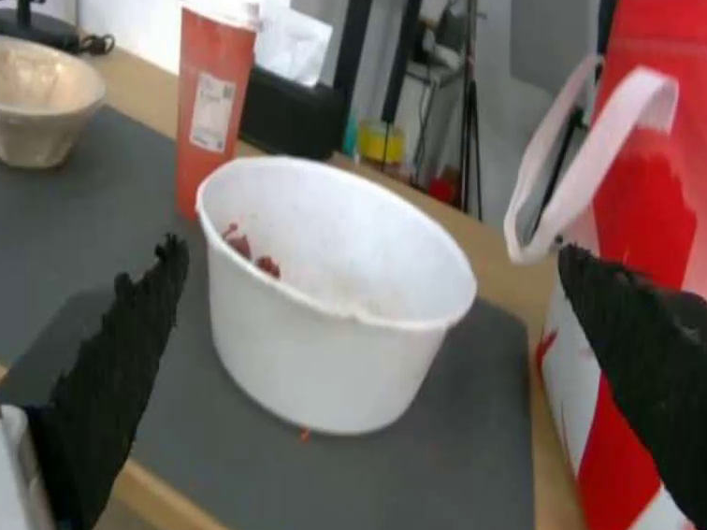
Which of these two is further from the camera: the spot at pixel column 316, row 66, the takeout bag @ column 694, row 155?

The spot at pixel column 316, row 66.

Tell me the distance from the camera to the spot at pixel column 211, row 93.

0.47 m.

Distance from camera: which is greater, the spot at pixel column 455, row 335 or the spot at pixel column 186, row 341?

The spot at pixel column 455, row 335.

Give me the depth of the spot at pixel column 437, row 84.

2.01 m.

